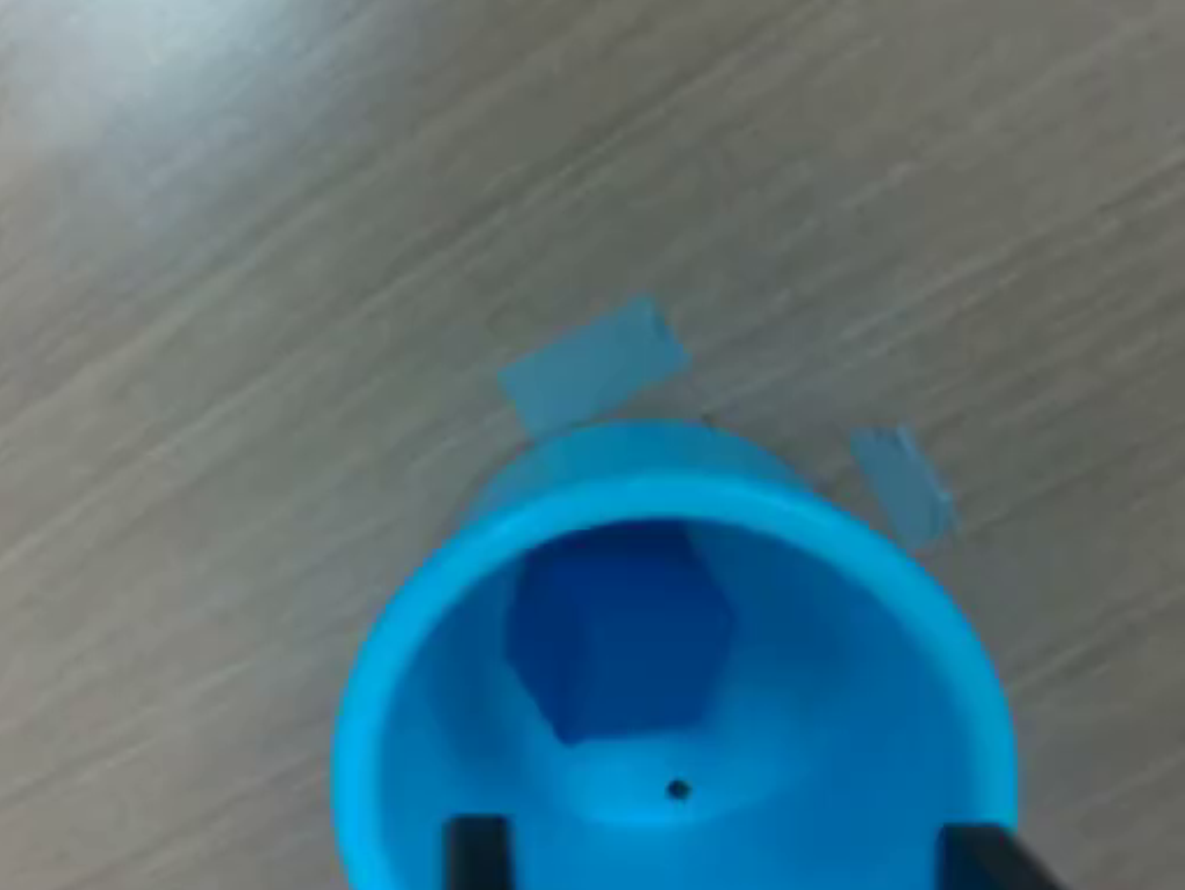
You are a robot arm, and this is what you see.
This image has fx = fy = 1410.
### Figure out the length of the small blue tape scrap at (623, 352). Use centimeters.
3.3

### What does the small blue tape scrap at (623, 352) measure across? Use centimeters.
1.7

